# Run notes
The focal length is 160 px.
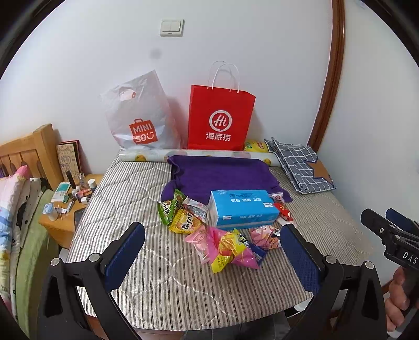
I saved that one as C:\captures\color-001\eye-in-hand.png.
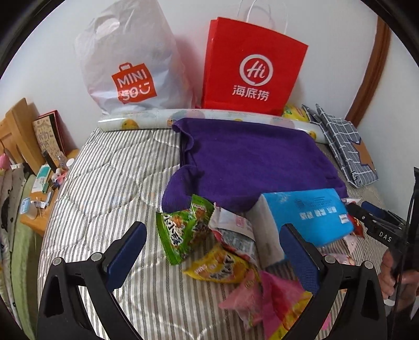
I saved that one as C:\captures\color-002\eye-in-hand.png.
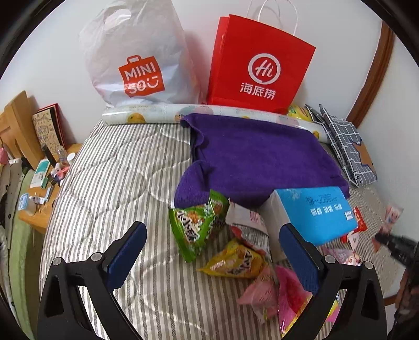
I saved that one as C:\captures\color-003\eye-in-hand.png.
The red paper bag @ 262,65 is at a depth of 305 millimeters.
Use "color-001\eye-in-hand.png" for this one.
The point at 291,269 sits 289 millimeters from the camera.
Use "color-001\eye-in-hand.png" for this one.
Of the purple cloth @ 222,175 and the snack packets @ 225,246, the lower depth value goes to the snack packets.
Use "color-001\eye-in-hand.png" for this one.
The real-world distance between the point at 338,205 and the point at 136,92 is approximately 841 millimeters.
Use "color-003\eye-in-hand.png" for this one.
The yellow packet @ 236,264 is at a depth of 141 millimeters.
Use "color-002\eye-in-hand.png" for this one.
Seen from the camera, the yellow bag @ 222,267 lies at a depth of 138 millimeters.
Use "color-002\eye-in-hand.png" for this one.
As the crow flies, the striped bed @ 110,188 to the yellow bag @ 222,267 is 214 millimeters.
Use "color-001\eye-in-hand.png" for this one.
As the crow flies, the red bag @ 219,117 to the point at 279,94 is 337 millimeters.
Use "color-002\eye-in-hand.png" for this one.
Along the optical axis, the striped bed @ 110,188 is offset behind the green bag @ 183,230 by 64 millimeters.
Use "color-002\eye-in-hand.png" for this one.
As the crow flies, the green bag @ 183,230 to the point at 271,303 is 126 millimeters.
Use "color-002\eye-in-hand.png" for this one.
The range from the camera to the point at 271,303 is 122 millimeters.
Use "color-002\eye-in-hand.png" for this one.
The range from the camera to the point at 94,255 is 61 millimeters.
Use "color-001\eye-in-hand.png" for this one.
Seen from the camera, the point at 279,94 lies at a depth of 638 millimeters.
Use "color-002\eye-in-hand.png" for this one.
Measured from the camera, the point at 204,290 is 156 millimeters away.
